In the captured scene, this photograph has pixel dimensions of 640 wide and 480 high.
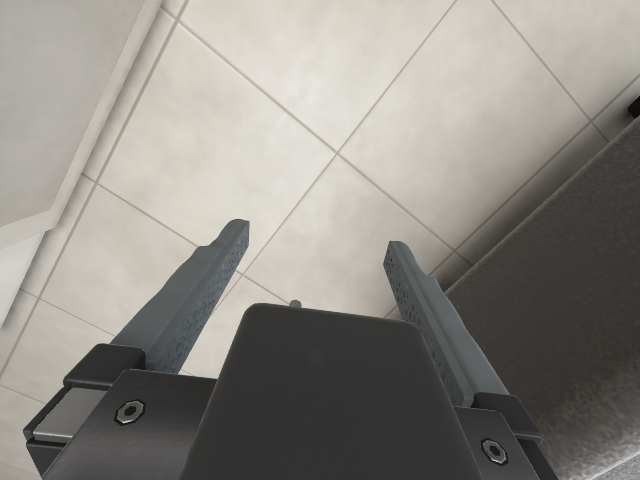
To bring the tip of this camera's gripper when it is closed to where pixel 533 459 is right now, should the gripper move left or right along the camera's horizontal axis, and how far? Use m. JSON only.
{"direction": "right", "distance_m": 0.049}

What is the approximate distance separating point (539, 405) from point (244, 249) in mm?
676

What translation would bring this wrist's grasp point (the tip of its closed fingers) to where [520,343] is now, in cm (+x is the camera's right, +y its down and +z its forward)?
(44.9, 22.9, 46.9)

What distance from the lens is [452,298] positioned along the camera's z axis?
34.62 inches

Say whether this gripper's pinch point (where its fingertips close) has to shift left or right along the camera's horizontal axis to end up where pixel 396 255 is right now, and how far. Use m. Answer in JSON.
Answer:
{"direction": "right", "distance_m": 0.041}

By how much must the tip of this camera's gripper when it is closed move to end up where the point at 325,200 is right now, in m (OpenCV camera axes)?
(0.021, -0.145, 0.869)

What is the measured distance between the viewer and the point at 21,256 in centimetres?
101.7

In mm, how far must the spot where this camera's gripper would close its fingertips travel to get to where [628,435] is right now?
667

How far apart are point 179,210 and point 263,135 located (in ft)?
1.360

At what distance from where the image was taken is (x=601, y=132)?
96.4 cm

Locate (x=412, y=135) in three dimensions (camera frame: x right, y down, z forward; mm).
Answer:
(310, -350, 957)

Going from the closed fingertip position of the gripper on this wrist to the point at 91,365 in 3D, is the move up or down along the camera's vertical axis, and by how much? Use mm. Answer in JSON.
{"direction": "down", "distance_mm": 27}

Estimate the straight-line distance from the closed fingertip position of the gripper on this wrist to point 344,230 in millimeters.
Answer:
920

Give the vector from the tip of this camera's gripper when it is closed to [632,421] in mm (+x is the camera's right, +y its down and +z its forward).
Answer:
(507, 292, 294)

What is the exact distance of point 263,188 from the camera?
3.335 ft

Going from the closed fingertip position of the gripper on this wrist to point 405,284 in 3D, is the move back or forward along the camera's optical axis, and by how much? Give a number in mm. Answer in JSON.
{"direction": "back", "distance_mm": 40}

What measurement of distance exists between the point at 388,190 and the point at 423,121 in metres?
0.248

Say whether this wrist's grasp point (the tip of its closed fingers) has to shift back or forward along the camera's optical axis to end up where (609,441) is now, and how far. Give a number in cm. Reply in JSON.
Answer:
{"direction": "forward", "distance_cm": 30.6}

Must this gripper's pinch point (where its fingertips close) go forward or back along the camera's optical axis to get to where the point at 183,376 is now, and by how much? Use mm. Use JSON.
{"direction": "back", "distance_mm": 110}

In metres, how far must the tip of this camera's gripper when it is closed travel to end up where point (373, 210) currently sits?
0.915
